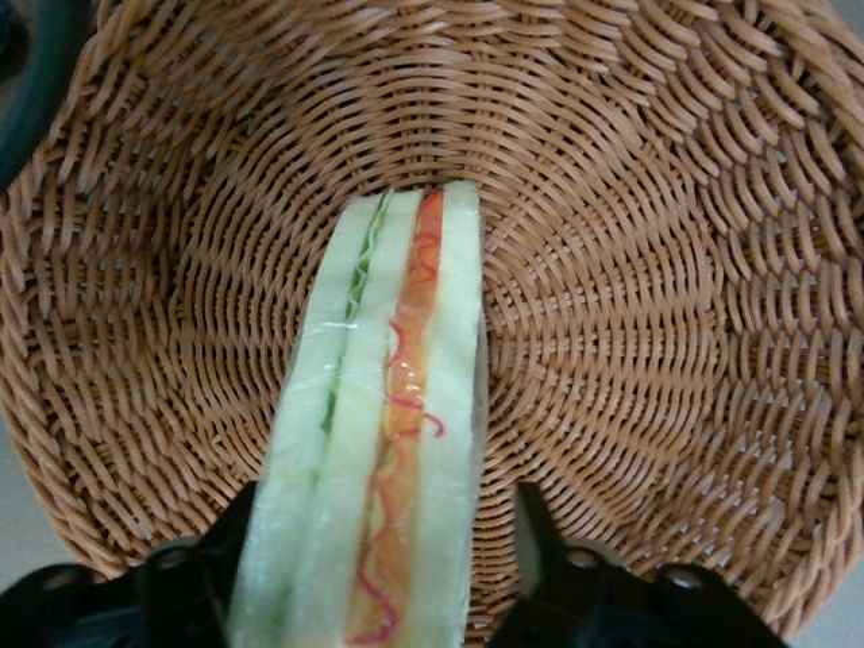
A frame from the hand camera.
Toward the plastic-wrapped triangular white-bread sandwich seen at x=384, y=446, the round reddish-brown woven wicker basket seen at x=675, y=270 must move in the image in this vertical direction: down.
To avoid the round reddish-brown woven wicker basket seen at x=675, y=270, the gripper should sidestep left.
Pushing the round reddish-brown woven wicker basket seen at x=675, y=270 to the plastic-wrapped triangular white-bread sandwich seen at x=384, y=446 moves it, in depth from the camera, closer
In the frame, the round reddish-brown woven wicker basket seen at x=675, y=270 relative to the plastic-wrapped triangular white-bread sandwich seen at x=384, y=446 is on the right.
